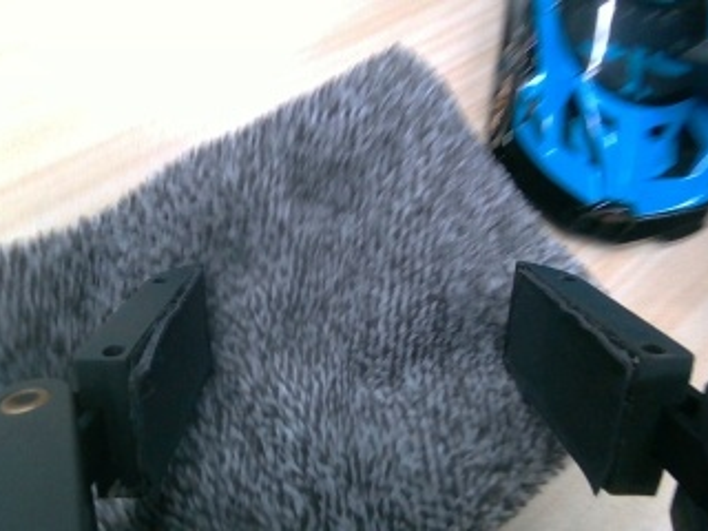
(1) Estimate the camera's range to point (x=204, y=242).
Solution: Roughly 0.107 metres.
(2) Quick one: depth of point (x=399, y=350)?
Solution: It's about 0.102 metres away.
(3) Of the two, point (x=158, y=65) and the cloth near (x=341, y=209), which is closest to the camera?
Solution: The cloth near (x=341, y=209) is closer to the camera.
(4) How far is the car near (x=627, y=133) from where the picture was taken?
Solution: Somewhere near 0.133 metres.
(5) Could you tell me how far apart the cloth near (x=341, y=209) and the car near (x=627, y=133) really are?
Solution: Roughly 0.079 metres in a straight line.
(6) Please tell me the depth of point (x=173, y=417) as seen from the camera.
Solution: I'd estimate 0.076 metres.
